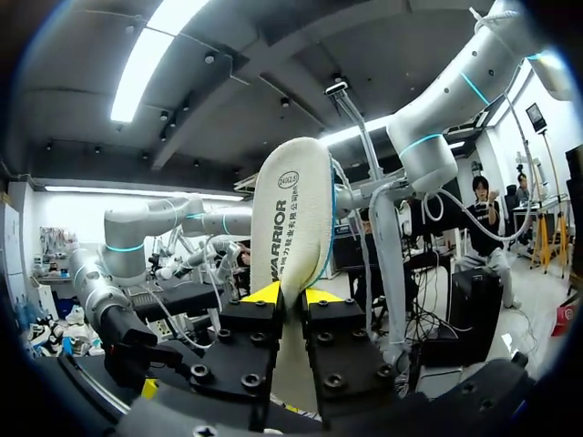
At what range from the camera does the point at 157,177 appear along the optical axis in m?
3.711

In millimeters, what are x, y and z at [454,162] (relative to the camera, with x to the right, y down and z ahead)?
(344, -110, 294)

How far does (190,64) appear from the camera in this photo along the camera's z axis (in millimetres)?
1750

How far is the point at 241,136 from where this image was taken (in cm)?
391.0

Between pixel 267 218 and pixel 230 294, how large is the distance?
1943 millimetres

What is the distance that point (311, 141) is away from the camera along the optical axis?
0.149 m

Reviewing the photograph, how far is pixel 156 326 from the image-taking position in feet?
4.549

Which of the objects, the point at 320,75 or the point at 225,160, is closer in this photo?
the point at 320,75

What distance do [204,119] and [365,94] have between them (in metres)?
2.995

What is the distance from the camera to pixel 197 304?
3.624ft

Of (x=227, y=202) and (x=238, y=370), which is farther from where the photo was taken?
(x=227, y=202)

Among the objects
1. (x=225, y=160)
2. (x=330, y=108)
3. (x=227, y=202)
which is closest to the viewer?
(x=330, y=108)

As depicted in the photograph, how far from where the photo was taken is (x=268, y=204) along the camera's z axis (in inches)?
6.07

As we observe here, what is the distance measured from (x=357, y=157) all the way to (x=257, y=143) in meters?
2.742

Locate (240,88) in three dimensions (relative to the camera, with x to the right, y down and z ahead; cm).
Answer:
(-72.4, -170.4, 214.8)

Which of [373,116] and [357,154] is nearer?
[373,116]

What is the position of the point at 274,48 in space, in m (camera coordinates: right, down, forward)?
(-0.210, -1.865, 1.568)

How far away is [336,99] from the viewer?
2.182 ft

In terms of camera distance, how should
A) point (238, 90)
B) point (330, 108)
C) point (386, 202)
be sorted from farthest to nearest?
point (330, 108) > point (238, 90) > point (386, 202)

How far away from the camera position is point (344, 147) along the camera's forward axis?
459.3cm

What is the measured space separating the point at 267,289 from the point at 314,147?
11.0 cm

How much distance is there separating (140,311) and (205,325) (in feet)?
3.543

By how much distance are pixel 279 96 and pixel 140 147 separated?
122.66 inches
